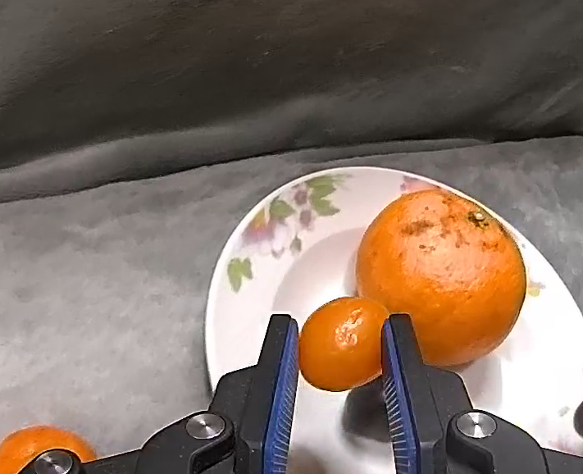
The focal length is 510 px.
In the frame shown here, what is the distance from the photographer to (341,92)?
261 mm

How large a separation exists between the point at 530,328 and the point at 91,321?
0.198 meters

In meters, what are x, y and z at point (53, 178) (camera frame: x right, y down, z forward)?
(-0.108, -0.025, 0.209)

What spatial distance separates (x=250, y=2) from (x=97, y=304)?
5.12 inches

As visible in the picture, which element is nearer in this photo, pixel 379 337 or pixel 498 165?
pixel 379 337

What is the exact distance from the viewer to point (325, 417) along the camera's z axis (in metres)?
0.182

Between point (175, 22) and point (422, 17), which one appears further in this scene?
point (422, 17)

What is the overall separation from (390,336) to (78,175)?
0.165 metres

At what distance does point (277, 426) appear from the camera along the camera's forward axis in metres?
0.086

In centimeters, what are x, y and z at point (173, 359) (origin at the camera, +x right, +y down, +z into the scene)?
(-4.4, 4.6, 18.1)

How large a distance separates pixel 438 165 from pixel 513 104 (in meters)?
0.084

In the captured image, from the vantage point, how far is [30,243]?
0.188m

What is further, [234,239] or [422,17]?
[422,17]

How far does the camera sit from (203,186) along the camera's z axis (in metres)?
0.236

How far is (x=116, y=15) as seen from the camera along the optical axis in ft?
0.523

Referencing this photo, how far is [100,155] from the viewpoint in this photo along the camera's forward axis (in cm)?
21.9

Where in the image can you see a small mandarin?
(343, 342)

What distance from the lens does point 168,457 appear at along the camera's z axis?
76 mm
